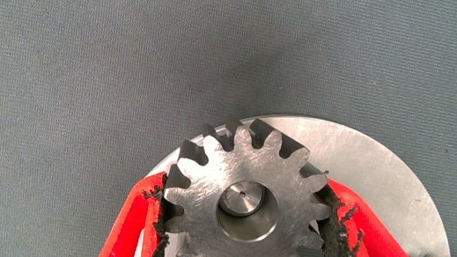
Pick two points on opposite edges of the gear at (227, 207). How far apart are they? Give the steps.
Physical size: about 3.5 cm
Edge pixels: (174, 213), (315, 198)
Apparent size = sqrt((315 - 174)^2 + (213 - 198)^2) = 142 px
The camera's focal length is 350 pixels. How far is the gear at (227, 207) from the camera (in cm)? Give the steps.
Depth = focal length * physical size / apparent size = 350 * 3.5 / 142 = 8.6 cm
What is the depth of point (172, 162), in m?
0.13
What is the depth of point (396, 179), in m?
0.14
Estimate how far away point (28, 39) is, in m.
0.12
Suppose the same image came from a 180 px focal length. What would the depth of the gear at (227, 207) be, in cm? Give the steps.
Depth = focal length * physical size / apparent size = 180 * 3.5 / 142 = 4.4 cm
